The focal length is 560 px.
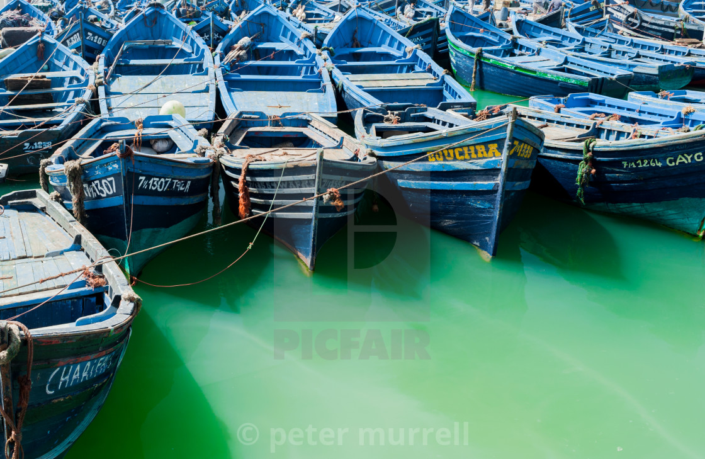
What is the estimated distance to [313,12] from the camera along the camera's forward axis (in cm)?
2070

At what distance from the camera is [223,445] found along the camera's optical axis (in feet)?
18.6

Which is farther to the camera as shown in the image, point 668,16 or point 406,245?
point 668,16

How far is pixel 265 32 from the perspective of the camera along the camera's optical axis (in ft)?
50.4

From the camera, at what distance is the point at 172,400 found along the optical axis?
20.0ft

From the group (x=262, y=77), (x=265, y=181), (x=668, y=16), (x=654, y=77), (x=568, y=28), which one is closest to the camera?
(x=265, y=181)

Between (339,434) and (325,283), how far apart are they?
2614 millimetres

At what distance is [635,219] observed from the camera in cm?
962

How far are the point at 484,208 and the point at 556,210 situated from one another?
2.45 metres

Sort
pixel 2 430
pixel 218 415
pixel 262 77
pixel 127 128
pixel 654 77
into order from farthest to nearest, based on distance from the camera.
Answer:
pixel 654 77 > pixel 262 77 > pixel 127 128 > pixel 218 415 > pixel 2 430

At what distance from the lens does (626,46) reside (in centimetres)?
1666

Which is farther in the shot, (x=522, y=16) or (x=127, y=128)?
(x=522, y=16)

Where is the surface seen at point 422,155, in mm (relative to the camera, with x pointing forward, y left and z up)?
(8391, -1039, 1110)

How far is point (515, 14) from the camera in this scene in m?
18.9

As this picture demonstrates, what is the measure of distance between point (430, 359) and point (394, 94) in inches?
259

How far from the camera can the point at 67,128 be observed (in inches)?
388

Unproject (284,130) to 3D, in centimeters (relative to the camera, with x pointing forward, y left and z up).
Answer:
(970, 118, 172)

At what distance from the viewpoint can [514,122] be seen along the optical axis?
7516 mm

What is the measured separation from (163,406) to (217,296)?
6.45 feet

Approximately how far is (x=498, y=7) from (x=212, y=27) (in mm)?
15889

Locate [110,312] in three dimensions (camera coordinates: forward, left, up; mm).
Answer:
(5152, 2220, -762)

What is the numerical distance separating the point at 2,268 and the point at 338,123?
8925 millimetres

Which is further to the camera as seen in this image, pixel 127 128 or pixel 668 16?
pixel 668 16
